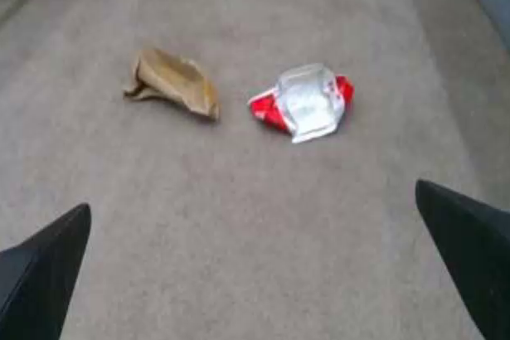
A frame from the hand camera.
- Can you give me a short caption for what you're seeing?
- Two crumpled pieces of litter lie on a grey surface ahead of a dark gripper.
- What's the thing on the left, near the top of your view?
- A crumpled brown piece, like paper
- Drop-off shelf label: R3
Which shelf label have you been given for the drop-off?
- The drop-off shelf label is R3.
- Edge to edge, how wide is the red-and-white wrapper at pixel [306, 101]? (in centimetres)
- 10.3 cm
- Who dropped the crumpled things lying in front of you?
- Can't tell from the photo.
